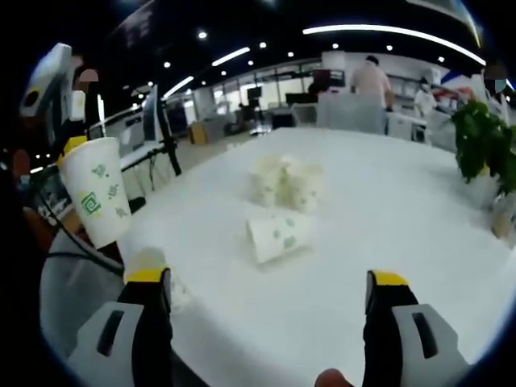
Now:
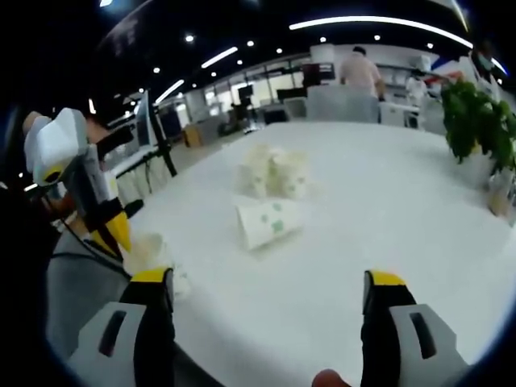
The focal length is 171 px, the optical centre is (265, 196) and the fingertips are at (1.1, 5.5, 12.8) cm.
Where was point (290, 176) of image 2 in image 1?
[302, 189]
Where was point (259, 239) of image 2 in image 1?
[269, 253]
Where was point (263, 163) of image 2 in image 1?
[274, 173]
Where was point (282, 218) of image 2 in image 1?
[294, 234]
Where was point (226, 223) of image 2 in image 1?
[232, 232]
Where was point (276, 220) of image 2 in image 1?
[288, 236]
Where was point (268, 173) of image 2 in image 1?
[278, 183]
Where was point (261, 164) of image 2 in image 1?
[272, 173]
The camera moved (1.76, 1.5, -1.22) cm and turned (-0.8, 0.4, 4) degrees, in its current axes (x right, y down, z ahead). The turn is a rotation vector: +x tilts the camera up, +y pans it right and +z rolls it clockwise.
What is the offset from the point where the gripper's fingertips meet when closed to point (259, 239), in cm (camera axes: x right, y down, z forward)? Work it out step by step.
Match in image 1: (269, 253)
Lens distortion: small
Without the rotation = (269, 253) rotated by (0.8, -0.4, -4) degrees = (272, 250)
Disparity in x = 272 - 259 = 13 px
Pixels from centre = 272 - 265 = 7 px
Depth = (focal length * move right - pixels from centre * move ahead) / disparity = (171 * 1.76 - 7 * (-1.22)) / 13 = (300.96 - (-8.54)) / 13 = 309.5 / 13 = 23.8 cm
Right of the camera = (x - centre x) * depth / focal length = (259 - 265) * 23.8 / 171 = -0.8 cm
Down from the camera = (y - centre y) * depth / focal length = (239 - 196) * 23.8 / 171 = 6.0 cm
Offset = (right, down, depth) - fingertips = (-0.8, 6.0, 23.8) - (1.1, 5.5, 12.8) = (-1.9, 0.5, 11.0) cm
Between the fingers? no
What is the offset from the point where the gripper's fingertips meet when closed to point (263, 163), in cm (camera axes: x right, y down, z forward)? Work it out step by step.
Match in image 1: (274, 173)
Lens distortion: small
Without the rotation = (274, 173) rotated by (0.8, -0.4, -4) degrees = (271, 170)
Disparity in x = 271 - 263 = 8 px, too small to triangulate
Estimated depth: about 34.7 cm
Right of the camera = (x - centre x) * depth / focal length = (263 - 265) * 34.7 / 171 = -0.4 cm
Down from the camera = (y - centre y) * depth / focal length = (163 - 196) * 34.7 / 171 = -6.7 cm
Offset = (right, down, depth) - fingertips = (-0.4, -6.7, 34.7) - (1.1, 5.5, 12.8) = (-1.5, -12.2, 21.9) cm
Between the fingers? no
